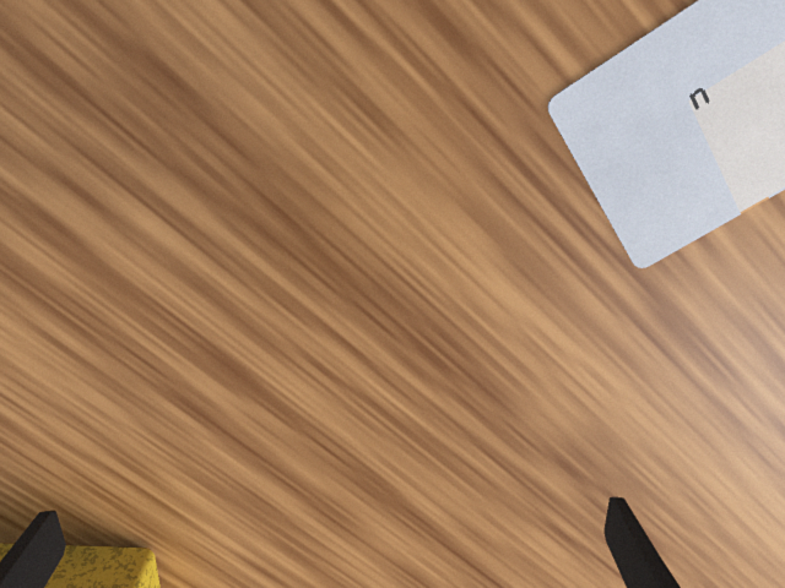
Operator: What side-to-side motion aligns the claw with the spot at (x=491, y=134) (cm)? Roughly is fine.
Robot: 4 cm right
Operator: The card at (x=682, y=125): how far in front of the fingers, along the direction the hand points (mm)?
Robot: 58 mm
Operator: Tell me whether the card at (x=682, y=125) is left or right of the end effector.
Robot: right
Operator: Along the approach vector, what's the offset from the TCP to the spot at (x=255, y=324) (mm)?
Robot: 63 mm
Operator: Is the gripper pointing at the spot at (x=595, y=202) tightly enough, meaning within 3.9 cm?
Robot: no
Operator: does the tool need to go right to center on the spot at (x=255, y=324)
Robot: no
